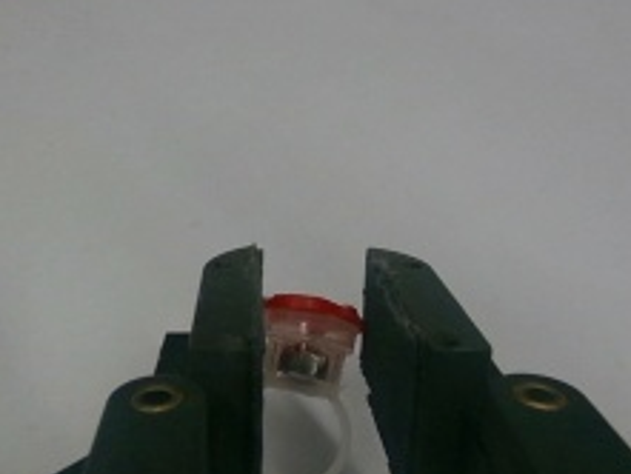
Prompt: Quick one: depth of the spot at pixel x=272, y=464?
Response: approx. 12.4 centimeters

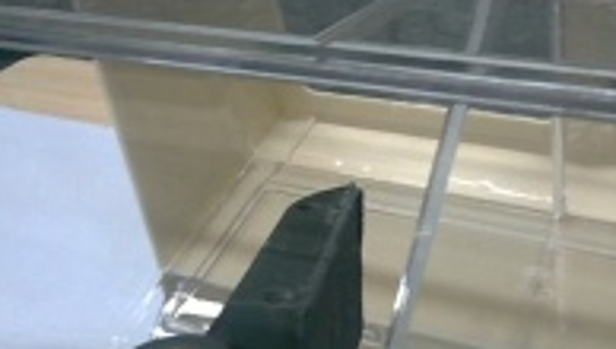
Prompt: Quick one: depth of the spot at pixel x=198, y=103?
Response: approx. 27.4 centimeters

